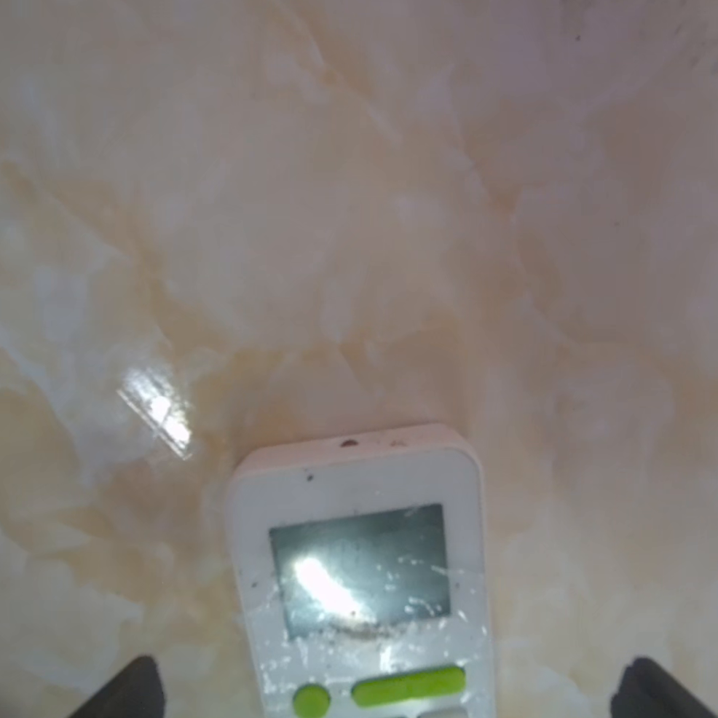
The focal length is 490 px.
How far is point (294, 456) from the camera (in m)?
0.106
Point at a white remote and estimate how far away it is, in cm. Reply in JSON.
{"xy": [355, 515], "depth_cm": 10.5}
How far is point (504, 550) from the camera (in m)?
0.127
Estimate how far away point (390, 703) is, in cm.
11.8
